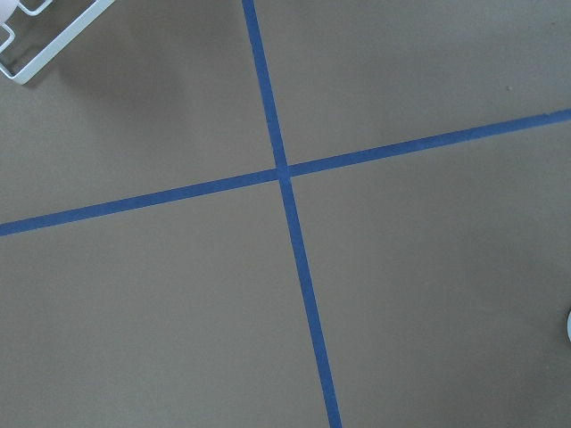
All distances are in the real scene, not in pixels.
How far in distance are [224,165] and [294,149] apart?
2.43 inches

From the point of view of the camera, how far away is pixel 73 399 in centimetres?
34.8

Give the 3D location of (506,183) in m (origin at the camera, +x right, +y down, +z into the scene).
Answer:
(0.189, -0.028, 0.355)

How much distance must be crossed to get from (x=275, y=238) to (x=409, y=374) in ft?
0.533

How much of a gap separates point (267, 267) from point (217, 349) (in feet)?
0.265

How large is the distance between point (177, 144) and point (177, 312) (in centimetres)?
14.3

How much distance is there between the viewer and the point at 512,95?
1.172 ft

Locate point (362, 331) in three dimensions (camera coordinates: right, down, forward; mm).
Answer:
(65, 97, 352)

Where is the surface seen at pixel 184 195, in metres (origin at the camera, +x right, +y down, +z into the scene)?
(-0.087, -0.018, 0.353)

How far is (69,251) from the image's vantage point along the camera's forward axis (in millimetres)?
351

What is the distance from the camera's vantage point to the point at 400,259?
0.353m

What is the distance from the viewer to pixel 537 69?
358mm

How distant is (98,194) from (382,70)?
0.869 feet

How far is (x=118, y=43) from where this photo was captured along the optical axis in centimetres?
35.6

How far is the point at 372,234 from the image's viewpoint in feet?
1.160

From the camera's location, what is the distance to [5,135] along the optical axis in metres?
0.354

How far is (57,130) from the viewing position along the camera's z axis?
35.4 centimetres

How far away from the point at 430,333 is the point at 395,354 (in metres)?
0.035
